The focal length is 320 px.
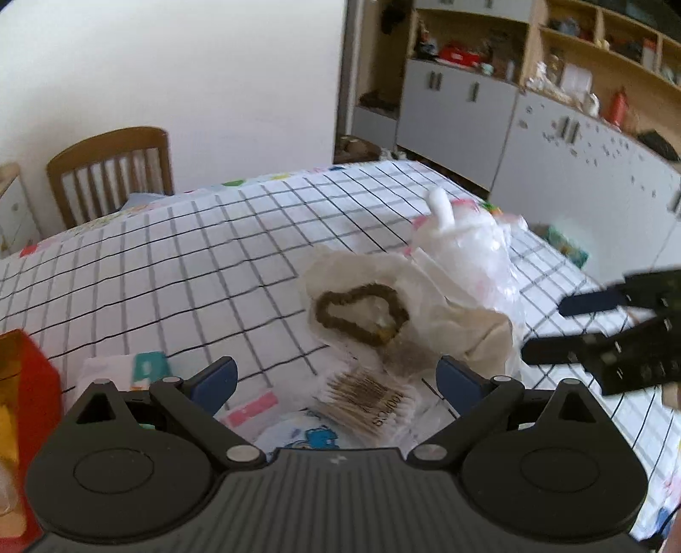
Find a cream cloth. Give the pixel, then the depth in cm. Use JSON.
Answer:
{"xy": [450, 314], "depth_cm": 26.5}

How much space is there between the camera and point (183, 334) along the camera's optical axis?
26.7 cm

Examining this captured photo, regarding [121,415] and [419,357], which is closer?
[121,415]

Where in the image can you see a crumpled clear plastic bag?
(481,255)

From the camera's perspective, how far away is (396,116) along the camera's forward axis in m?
2.46

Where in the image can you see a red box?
[25, 383]

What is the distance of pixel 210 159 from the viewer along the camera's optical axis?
41.78 inches

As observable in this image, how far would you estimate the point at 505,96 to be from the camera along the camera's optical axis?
1.58 meters

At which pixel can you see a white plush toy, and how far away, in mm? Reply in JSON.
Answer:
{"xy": [442, 212], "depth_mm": 294}

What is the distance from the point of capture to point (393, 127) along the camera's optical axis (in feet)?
8.26

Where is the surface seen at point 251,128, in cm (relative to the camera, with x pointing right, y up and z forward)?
(-32.5, 58.7, 107.9)

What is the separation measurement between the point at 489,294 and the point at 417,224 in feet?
0.36

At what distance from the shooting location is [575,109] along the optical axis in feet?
4.10

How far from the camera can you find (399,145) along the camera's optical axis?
2.56 metres

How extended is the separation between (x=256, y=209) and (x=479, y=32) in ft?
8.33

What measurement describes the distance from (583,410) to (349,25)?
3.26 metres

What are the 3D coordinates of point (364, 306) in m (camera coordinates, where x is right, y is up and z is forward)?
(0.024, -0.021, 0.286)

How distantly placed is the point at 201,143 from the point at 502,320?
1.12 meters

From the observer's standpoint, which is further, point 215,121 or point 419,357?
point 215,121

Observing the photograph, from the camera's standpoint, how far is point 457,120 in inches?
77.44

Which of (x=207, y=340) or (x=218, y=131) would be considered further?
(x=218, y=131)
